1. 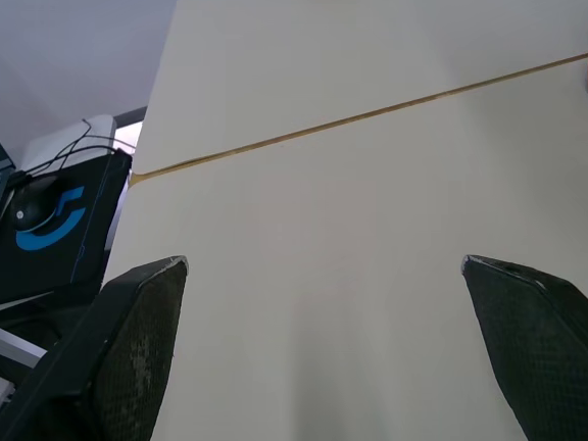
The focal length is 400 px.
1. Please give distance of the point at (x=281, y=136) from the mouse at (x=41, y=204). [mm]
469
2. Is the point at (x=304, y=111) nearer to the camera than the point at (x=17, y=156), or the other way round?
point at (x=304, y=111)
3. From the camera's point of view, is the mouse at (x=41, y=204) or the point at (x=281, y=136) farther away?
mouse at (x=41, y=204)
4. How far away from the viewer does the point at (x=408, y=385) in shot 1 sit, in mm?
155
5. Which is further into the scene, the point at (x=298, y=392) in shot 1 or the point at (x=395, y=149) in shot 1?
point at (x=395, y=149) in shot 1
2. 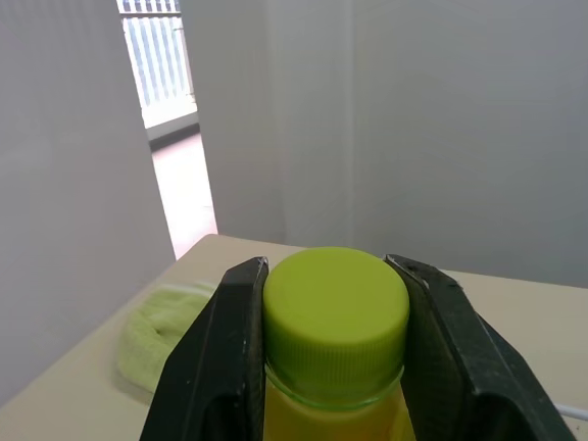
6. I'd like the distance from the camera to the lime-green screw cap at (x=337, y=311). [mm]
76
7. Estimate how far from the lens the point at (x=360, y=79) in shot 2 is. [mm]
941
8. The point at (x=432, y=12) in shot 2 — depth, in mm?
817
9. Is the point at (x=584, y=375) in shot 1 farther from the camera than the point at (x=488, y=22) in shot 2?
no
